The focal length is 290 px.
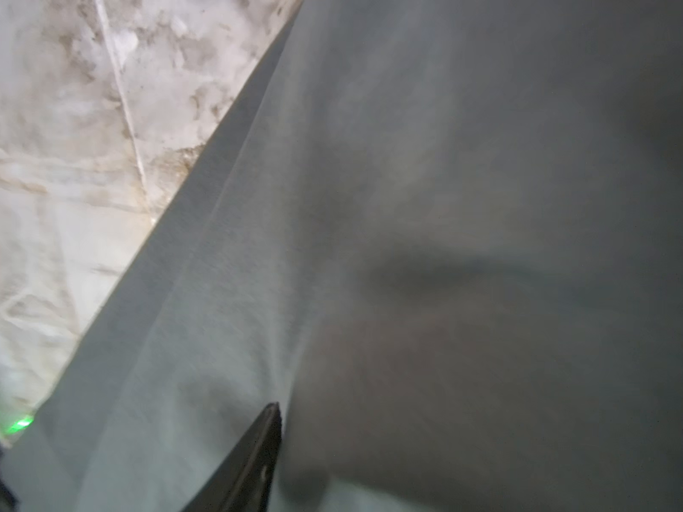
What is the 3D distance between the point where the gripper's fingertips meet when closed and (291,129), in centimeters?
10.9

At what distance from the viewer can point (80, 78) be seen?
0.178 metres

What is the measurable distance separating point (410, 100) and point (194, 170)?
0.112m

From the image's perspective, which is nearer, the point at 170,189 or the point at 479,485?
the point at 479,485

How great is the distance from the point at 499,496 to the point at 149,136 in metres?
0.202

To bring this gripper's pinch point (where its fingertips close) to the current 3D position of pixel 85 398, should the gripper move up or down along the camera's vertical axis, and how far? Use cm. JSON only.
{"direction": "down", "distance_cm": 3.3}

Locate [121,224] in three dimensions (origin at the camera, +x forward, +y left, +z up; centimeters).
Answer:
(17.4, 12.7, 1.7)

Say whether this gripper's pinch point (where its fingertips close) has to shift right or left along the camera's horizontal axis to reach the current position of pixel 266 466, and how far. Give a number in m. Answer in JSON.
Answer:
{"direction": "left", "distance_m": 0.026}

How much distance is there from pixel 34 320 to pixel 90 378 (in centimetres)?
6.7

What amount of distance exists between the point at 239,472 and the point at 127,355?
145mm

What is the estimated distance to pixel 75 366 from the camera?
193 millimetres

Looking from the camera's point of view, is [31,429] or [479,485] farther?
[31,429]

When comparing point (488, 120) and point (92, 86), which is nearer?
point (488, 120)

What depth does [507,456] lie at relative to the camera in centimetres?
9.7

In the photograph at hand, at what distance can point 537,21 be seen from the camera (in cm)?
9.0

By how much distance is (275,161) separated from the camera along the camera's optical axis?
12.9cm

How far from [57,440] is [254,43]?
0.261m

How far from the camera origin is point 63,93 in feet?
0.603

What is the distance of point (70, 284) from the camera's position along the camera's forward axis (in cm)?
19.4

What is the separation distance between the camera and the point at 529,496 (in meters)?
0.093

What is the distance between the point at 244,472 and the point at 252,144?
0.118 meters

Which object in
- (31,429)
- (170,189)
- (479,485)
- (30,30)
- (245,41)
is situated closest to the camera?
(479,485)

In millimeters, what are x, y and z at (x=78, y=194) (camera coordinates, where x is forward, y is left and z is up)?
(185, 160, 36)

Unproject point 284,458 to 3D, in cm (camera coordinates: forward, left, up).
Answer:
(12.3, 2.4, -8.0)

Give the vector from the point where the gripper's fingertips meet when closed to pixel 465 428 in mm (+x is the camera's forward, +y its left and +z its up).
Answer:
(7, -40, -9)

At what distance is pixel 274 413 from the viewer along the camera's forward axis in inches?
3.50

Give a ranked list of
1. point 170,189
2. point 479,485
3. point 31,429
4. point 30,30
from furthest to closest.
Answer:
point 31,429, point 30,30, point 170,189, point 479,485
